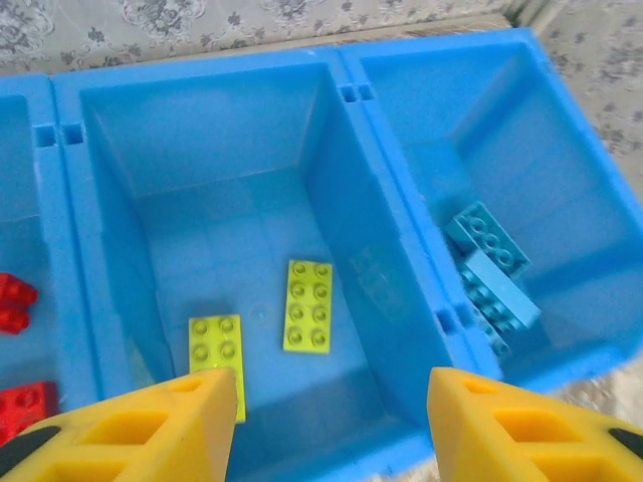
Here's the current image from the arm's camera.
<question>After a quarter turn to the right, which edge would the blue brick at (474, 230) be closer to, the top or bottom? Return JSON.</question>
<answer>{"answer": "bottom"}</answer>
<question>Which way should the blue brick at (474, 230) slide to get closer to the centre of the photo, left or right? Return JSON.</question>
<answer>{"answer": "left"}</answer>
